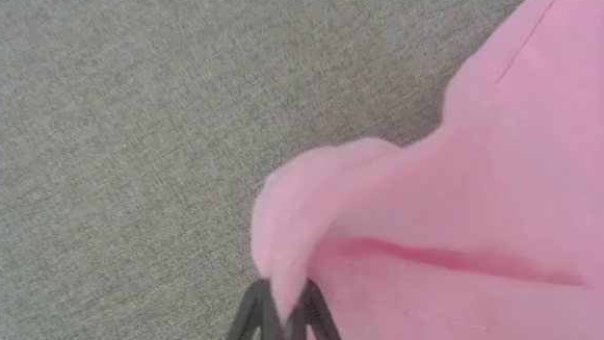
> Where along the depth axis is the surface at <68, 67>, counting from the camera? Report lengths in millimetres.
Roughly 178mm.
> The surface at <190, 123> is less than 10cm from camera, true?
No
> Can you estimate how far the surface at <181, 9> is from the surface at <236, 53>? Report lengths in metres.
Close to 0.026m.
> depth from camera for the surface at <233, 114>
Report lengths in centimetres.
16.9cm or so.
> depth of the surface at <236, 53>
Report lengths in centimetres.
Roughly 17.5cm from the viewpoint.
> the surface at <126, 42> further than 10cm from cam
Yes
